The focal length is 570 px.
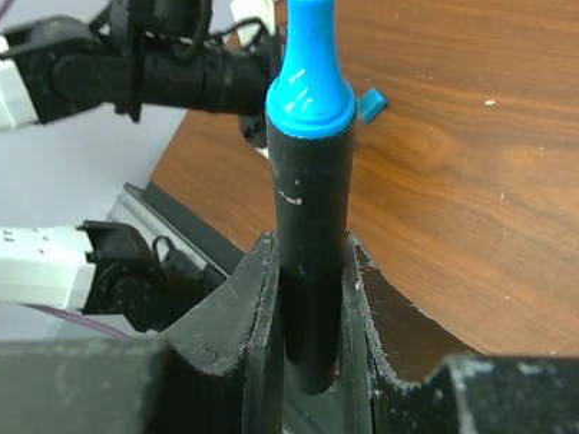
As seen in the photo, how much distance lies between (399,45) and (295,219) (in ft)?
1.63

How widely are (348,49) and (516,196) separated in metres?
0.28

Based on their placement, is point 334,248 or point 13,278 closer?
point 334,248

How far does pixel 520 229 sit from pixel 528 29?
0.590ft

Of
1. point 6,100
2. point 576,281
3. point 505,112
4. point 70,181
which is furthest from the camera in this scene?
point 70,181

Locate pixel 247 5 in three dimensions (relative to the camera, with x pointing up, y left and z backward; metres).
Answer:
(0.192, 0.038, -0.500)

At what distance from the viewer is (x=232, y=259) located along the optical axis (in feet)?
2.05

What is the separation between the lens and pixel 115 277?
1.671 ft

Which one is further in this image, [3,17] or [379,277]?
[3,17]

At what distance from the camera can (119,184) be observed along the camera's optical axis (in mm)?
831

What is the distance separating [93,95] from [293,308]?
33.9 centimetres

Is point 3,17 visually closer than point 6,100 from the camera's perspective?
No

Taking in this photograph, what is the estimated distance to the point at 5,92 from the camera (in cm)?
39.2

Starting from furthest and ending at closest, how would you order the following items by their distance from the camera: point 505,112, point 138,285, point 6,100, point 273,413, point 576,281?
point 138,285 > point 505,112 > point 6,100 > point 576,281 > point 273,413

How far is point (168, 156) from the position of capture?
80.1 centimetres

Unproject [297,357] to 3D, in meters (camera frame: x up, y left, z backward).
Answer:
(-0.032, -0.002, -0.133)

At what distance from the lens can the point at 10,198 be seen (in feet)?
2.47

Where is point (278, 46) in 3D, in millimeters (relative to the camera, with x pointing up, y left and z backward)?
(146, 9, -475)

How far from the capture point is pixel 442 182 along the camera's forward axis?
470 mm

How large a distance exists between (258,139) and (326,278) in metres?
0.40

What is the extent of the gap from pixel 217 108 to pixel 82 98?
0.364ft

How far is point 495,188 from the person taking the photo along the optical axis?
17.04 inches

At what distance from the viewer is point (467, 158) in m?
0.46
